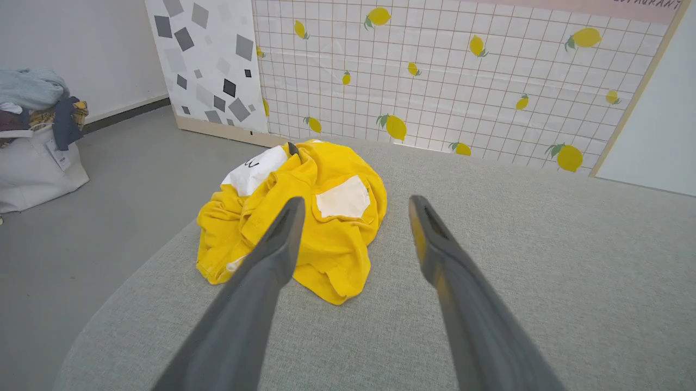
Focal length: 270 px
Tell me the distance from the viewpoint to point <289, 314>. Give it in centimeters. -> Point <289, 314> sits about 22.3 cm away.
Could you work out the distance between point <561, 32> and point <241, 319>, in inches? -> Approximately 39.6 in.
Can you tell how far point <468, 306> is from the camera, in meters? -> Point <468, 306> sits about 0.062 m away.
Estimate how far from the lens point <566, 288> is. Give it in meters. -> The depth is 0.237 m.
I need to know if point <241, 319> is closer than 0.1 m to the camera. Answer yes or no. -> Yes.
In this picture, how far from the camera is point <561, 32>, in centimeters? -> Close to 70.7 cm.
